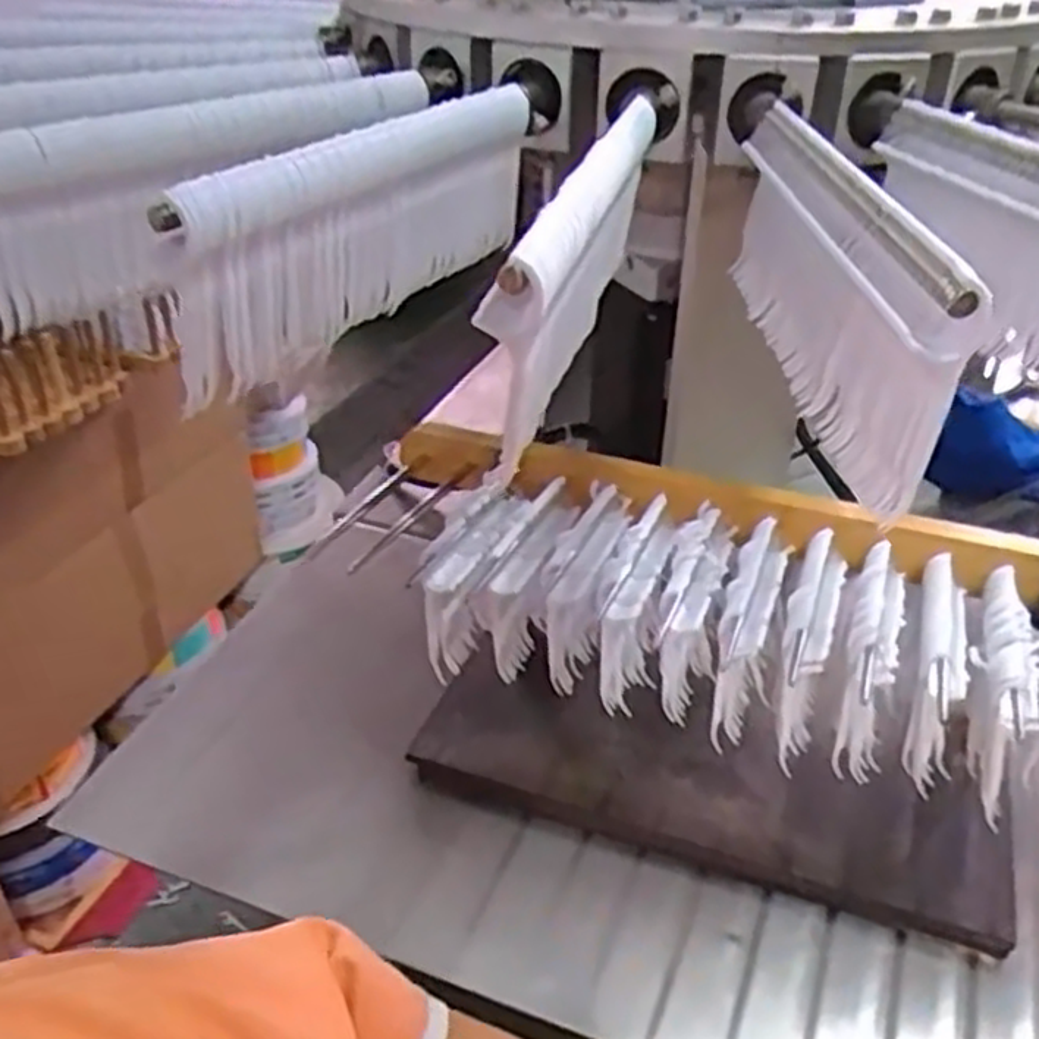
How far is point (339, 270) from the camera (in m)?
0.375
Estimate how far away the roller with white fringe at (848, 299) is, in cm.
34.6
